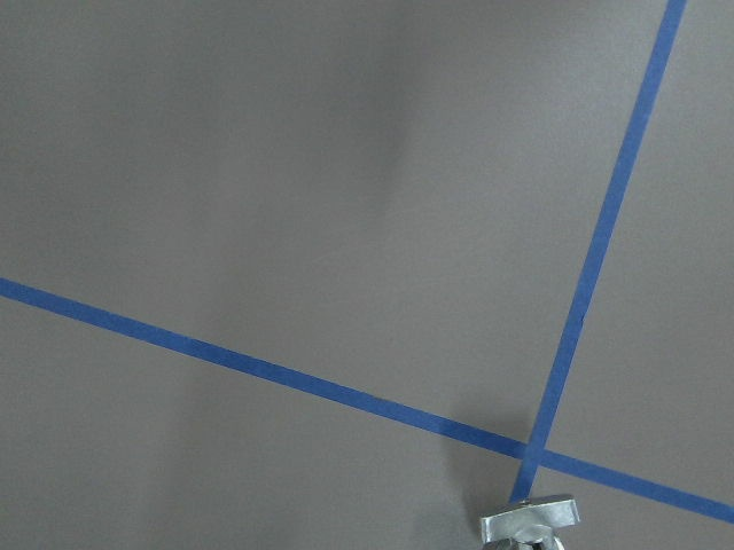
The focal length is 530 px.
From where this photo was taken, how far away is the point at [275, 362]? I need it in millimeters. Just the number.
311

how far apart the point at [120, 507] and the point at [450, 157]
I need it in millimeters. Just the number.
281

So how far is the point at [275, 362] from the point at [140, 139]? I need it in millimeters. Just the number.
150

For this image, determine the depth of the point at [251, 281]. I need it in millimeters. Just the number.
308

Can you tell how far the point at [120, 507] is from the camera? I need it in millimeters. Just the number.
314

